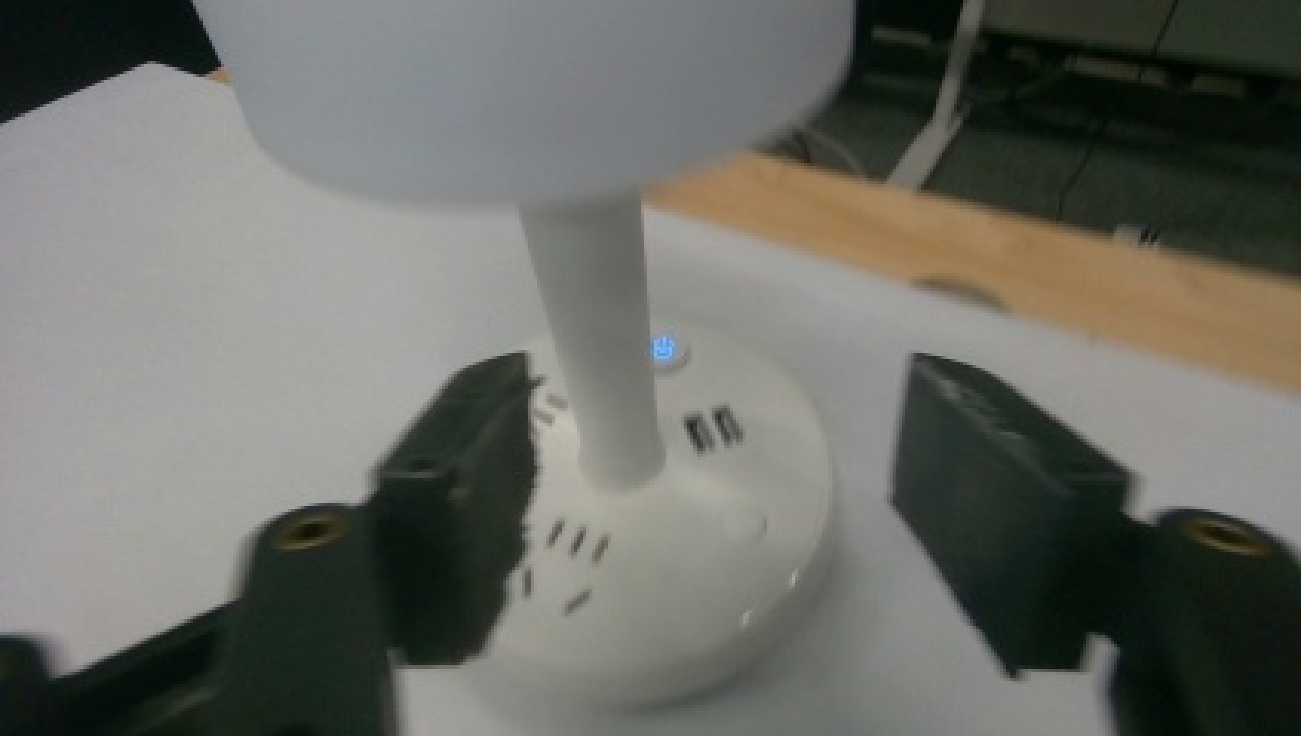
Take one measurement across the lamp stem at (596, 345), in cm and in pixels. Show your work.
Physical span ≈ 2.0 cm
Edge pixels: (555, 350), (650, 339)
Span in the image = √((650 - 555)² + (350 - 339)²) = 96 px
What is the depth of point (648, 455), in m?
0.17
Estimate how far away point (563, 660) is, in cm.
15.2
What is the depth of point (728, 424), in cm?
19.1
